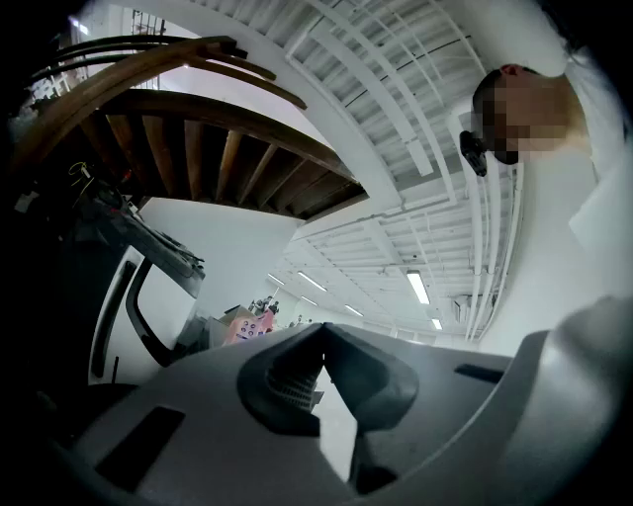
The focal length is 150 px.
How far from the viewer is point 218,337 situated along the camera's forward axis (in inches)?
22.99

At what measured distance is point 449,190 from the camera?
0.842 meters

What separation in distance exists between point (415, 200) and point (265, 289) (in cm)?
601.9

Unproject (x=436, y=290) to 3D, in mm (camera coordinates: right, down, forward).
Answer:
(2313, 730, 2473)

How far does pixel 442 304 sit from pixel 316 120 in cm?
425.2

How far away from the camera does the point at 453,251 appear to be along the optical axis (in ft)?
5.389

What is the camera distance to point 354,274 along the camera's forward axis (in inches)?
134.60

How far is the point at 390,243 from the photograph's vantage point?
6.839 ft

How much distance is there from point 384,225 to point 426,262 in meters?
0.917

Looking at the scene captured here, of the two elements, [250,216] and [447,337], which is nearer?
[250,216]

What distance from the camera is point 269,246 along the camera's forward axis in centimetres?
204.0

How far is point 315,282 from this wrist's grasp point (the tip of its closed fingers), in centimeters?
484.5

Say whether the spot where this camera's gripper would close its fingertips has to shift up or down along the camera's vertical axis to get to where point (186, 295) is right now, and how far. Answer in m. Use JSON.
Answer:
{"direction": "down", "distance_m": 0.118}

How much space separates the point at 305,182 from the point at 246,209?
903 millimetres

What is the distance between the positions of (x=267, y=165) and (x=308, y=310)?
5857 mm

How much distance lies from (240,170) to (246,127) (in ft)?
1.868

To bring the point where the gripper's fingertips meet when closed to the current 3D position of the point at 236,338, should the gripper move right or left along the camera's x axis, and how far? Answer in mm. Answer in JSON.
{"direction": "left", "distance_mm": 342}

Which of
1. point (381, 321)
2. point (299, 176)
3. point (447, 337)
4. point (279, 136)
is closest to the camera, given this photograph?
point (279, 136)

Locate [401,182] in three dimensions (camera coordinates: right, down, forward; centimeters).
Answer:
(78.5, -69.1, 126.1)

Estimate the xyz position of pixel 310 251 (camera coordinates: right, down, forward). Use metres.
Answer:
(-0.220, -0.042, 3.269)

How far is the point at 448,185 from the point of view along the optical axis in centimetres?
81.7

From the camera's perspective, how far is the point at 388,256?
2.114 meters

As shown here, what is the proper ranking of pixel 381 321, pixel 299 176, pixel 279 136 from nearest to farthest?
1. pixel 279 136
2. pixel 299 176
3. pixel 381 321

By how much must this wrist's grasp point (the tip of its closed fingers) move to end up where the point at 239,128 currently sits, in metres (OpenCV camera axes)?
(-0.467, -0.768, 0.533)

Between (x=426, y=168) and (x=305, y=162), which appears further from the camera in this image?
(x=305, y=162)

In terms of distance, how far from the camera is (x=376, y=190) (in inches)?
50.28

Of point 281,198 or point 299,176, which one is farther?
point 281,198
